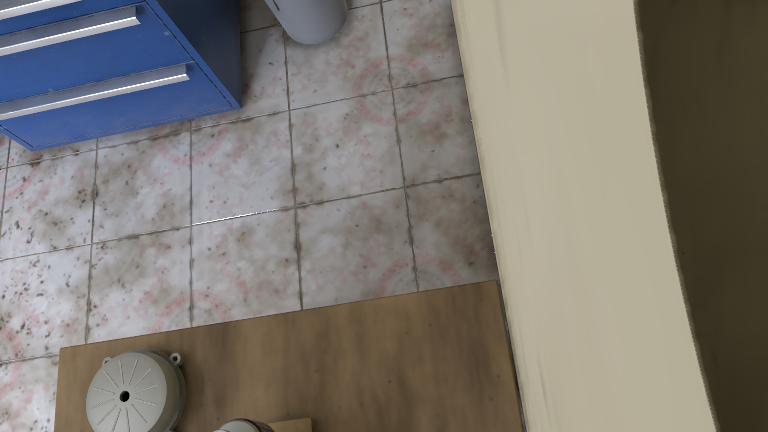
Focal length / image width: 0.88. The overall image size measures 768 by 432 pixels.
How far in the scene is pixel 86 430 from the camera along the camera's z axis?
873mm

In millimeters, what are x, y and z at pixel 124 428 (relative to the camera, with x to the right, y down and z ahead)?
(-313, 256, 820)

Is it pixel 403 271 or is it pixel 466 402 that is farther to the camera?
pixel 403 271

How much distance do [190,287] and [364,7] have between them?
0.95 meters

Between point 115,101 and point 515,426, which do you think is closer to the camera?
point 515,426

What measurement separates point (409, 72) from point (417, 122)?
0.527ft

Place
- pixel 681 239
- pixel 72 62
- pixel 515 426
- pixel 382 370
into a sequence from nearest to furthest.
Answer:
pixel 681 239, pixel 515 426, pixel 382 370, pixel 72 62

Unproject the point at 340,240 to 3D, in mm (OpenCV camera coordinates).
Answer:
(-113, 64, 1767)

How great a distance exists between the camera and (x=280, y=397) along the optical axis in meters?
0.84

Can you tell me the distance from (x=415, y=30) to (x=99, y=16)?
2.766ft

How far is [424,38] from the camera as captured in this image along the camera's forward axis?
6.332 feet

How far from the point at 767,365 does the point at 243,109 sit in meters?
1.81

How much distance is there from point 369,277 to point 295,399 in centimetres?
88.9

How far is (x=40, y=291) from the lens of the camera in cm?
189.4

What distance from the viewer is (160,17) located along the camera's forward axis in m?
1.57

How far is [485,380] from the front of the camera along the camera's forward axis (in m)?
0.80

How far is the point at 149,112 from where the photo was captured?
1936 mm

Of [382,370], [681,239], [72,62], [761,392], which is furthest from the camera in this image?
[72,62]

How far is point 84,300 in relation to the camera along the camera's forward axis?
1856 millimetres

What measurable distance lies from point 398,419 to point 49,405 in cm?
133.8

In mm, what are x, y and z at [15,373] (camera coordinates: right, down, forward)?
(-986, 422, 1821)

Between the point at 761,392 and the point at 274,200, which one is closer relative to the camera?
the point at 761,392

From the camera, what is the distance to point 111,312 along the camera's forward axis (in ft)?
6.00
